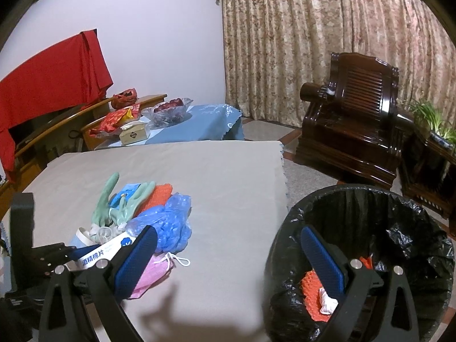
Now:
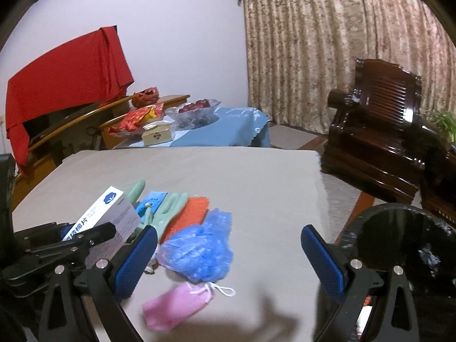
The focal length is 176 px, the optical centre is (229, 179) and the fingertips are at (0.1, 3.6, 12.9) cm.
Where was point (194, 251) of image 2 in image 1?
[155, 224]
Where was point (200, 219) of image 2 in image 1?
[164, 201]
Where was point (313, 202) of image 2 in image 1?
[270, 186]
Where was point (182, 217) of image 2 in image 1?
[149, 201]
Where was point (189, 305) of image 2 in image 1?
[152, 272]
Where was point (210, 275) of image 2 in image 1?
[169, 245]
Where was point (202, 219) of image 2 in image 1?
[165, 201]
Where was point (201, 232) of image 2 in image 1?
[163, 210]
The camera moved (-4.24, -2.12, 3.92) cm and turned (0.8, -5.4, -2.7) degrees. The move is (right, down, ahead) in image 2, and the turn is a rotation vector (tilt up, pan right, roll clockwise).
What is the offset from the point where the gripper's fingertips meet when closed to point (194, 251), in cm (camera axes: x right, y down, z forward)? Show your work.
In image 1: (155, 224)
Lens distortion: small
Without the rotation = (155, 224) rotated by (-0.8, 5.4, 2.7) degrees = (172, 222)
Disparity in y = 222 - 251 = -29 px
Pixels from centre = 222 - 179 = 43 px
Depth = (focal length * move down - pixels from centre * move ahead) / disparity = (176 * (-2.12) - 43 * 3.92) / (-29) = (-373.12 - 168.56) / (-29) = -541.68 / (-29) = 18.7 cm
Right of the camera ~ -4.0 cm
Down from the camera ~ 8.3 cm
Offset = (right, down, depth) - fingertips = (-4.0, 8.3, 18.7) - (0.1, 3.6, 12.9) = (-4.1, 4.7, 5.8) cm
Between the fingers? no
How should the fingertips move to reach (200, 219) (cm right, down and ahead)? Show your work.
In image 1: (164, 201)
Lens distortion: too large to triangulate
Depth by eye ~ 26.9 cm
Right of the camera ~ -4.5 cm
Down from the camera ~ 6.3 cm
Offset = (right, down, depth) - fingertips = (-4.5, 6.3, 26.9) - (0.1, 3.6, 12.9) = (-4.6, 2.7, 14.0) cm
Between the fingers? no
